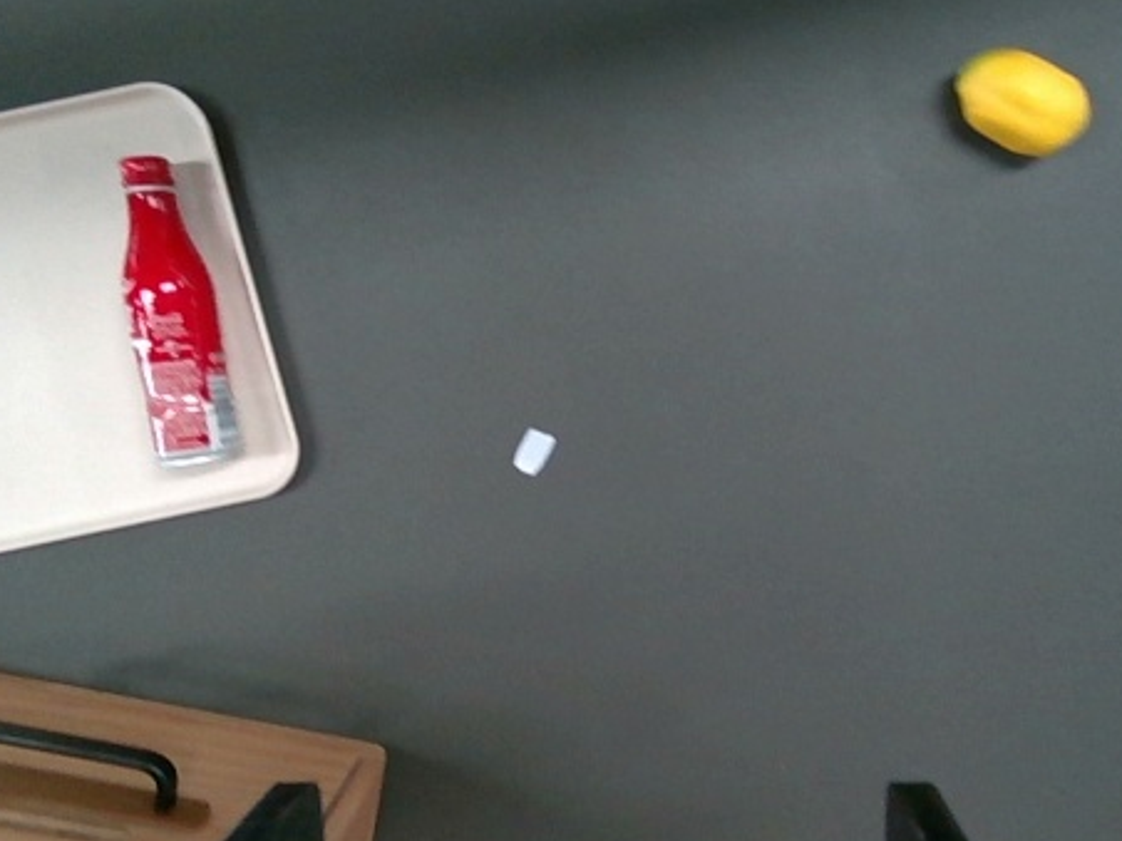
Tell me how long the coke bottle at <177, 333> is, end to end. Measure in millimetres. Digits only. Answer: 190
